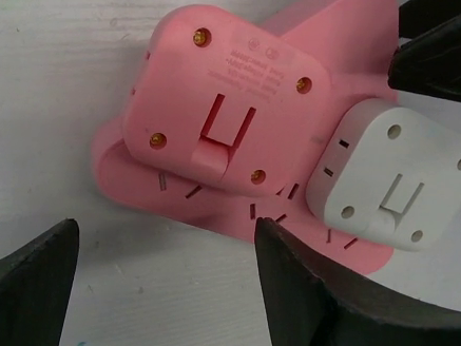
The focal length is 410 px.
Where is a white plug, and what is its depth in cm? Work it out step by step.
Pixel: (392, 177)
Endpoints: (364, 237), (424, 117)
Span in pixels = √((424 - 364)² + (237 - 117)²) = 134 px
Physical span ≈ 5.3 cm
Depth = focal length · physical span / span in pixels = 410 · 5.3 / 134 = 16.2 cm
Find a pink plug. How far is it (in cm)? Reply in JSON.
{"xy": [217, 140], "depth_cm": 13.9}
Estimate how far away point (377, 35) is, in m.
0.156
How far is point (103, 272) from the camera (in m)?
0.189
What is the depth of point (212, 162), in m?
0.142
